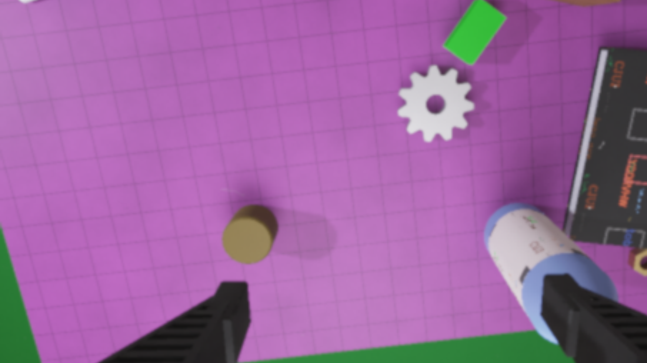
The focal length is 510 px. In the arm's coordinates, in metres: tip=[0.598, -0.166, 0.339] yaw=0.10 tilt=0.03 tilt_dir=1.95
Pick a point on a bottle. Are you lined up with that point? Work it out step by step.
Bottle: pixel (537, 255)
Where the gripper would land: (371, 130)
Error right in the picture ≈ 0.095 m
Error up in the picture ≈ -0.062 m
Picture right, in the arm's axes = (cos(yaw), sin(yaw)) = (cos(0.10), sin(0.10)) = (0.995, 0.100)
Picture up, in the arm's axes = (-sin(yaw), cos(yaw)) = (-0.100, 0.995)
Move = error right * picture right + error up * picture up = 0.095 * (0.995, 0.100) + (-0.062) * (-0.100, 0.995) = (0.101, -0.052) m
New position = tip + move = (0.598, -0.166) + (0.101, -0.052) = (0.699, -0.218) m
Length of the move = sqrt(0.101^2 + (-0.052)^2) = 0.114 m
Lined up (within 0.02 m)? 0.114 >= 0.02, so no
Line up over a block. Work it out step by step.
Block: pixel (474, 32)
Where the gripper would land: (371, 130)
Error right in the picture ≈ 0.069 m
Error up in the picture ≈ 0.068 m
Picture right, in the arm's axes = (cos(yaw), sin(yaw)) = (cos(0.10), sin(0.10)) = (0.995, 0.100)
Picture up, in the arm's axes = (-sin(yaw), cos(yaw)) = (-0.100, 0.995)
Move = error right * picture right + error up * picture up = 0.069 * (0.995, 0.100) + 0.068 * (-0.100, 0.995) = (0.062, 0.075) m
New position = tip + move = (0.598, -0.166) + (0.062, 0.075) = (0.660, -0.091) m
Length of the move = sqrt(0.062^2 + 0.075^2) = 0.097 m
Lined up to begin with (within 0.02 m)? 0.097 >= 0.02, so no
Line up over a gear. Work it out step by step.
Gear: pixel (446, 113)
Where the gripper would land: (371, 130)
Error right in the picture ≈ 0.053 m
Error up in the picture ≈ 0.013 m
Picture right, in the arm's axes = (cos(yaw), sin(yaw)) = (cos(0.10), sin(0.10)) = (0.995, 0.100)
Picture up, in the arm's axes = (-sin(yaw), cos(yaw)) = (-0.100, 0.995)
Move = error right * picture right + error up * picture up = 0.053 * (0.995, 0.100) + 0.013 * (-0.100, 0.995) = (0.051, 0.018) m
New position = tip + move = (0.598, -0.166) + (0.051, 0.018) = (0.649, -0.148) m
Length of the move = sqrt(0.051^2 + 0.018^2) = 0.054 m
Lined up to begin with (within 0.02 m)? 0.054 >= 0.02, so no
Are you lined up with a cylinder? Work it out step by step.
Cylinder: pixel (250, 235)
Where the gripper would land: (371, 130)
Error right in the picture ≈ -0.087 m
Error up in the picture ≈ -0.067 m
Picture right, in the arm's axes = (cos(yaw), sin(yaw)) = (cos(0.10), sin(0.10)) = (0.995, 0.100)
Picture up, in the arm's axes = (-sin(yaw), cos(yaw)) = (-0.100, 0.995)
Move = error right * picture right + error up * picture up = -0.087 * (0.995, 0.100) + (-0.067) * (-0.100, 0.995) = (-0.080, -0.075) m
New position = tip + move = (0.598, -0.166) + (-0.080, -0.075) = (0.518, -0.241) m
Length of the move = sqrt((-0.080)^2 + (-0.075)^2) = 0.110 m
Lined up (within 0.02 m)? 0.110 >= 0.02, so no
